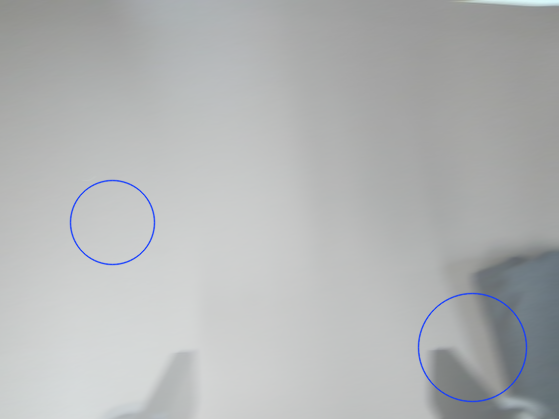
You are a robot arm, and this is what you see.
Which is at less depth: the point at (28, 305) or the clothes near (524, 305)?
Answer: point at (28, 305)
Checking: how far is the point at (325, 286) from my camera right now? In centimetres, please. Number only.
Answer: 24.9
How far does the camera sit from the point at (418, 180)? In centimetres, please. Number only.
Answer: 28.0
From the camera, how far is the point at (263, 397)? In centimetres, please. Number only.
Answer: 22.3
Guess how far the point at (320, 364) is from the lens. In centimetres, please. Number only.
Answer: 23.4
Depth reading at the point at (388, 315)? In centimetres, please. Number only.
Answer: 24.9
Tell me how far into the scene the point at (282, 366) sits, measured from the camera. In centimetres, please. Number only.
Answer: 23.0
